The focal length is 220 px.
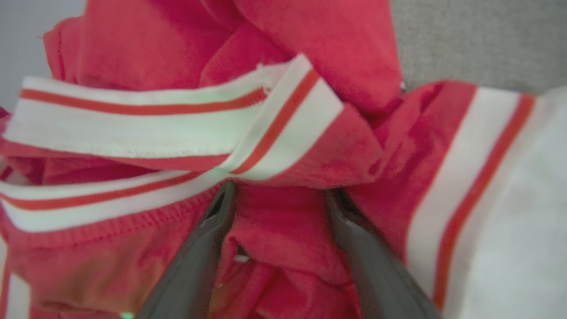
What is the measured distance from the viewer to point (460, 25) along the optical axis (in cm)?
11.0

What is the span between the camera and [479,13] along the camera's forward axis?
0.364 feet

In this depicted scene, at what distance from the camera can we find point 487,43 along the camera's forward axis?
0.106 m

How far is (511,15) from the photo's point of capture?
0.358 feet

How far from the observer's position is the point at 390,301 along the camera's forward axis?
55mm

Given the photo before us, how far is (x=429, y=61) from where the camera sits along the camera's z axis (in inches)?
4.23

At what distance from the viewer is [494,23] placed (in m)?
0.109

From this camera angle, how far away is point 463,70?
0.104 metres

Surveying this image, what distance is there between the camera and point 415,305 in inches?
2.04

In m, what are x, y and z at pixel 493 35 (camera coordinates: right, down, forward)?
(0.111, -0.061, 0.107)
